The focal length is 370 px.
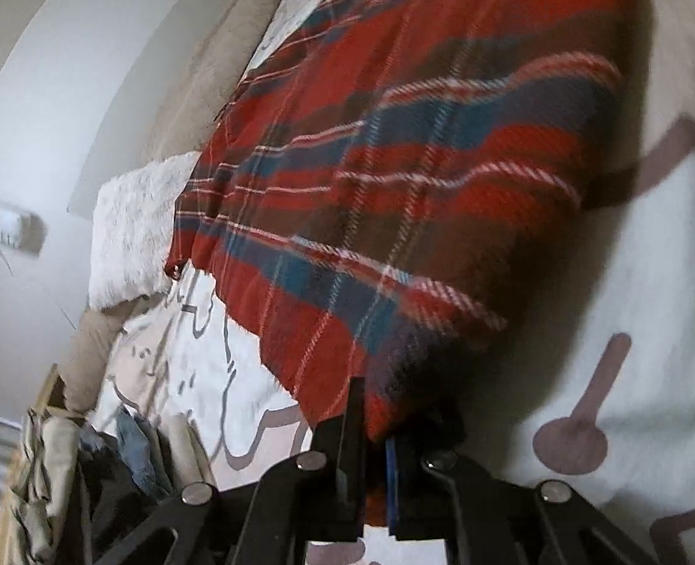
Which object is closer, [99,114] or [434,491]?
[434,491]

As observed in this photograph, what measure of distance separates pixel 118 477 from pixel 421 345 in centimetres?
28.7

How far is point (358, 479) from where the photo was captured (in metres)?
0.07

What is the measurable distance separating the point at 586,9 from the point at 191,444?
0.43 meters

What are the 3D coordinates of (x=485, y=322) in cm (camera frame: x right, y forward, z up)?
(3.5, 8.8, -1.0)

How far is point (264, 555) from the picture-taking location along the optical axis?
0.160ft

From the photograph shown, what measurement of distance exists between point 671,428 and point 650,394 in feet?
0.04

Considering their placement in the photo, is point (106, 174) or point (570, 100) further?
point (106, 174)

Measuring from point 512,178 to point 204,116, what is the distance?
1078 mm

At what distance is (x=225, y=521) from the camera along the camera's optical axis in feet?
0.20

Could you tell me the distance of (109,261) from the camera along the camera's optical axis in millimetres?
783

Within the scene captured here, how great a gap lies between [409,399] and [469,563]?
0.05m

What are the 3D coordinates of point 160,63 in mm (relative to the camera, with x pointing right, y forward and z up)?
(-738, 1104, 845)

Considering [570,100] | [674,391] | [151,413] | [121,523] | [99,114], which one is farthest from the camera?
[99,114]

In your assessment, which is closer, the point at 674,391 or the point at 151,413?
the point at 674,391

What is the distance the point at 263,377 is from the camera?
23.3cm

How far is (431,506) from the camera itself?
66 mm

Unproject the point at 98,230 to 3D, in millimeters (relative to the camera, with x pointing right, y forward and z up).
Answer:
(-680, 827, 145)

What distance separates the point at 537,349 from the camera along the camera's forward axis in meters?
0.10

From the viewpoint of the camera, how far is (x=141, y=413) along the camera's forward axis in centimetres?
60.4

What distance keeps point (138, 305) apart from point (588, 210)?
3.383 ft

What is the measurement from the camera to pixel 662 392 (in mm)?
64

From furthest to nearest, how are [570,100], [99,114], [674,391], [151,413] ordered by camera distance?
[99,114] → [151,413] → [570,100] → [674,391]
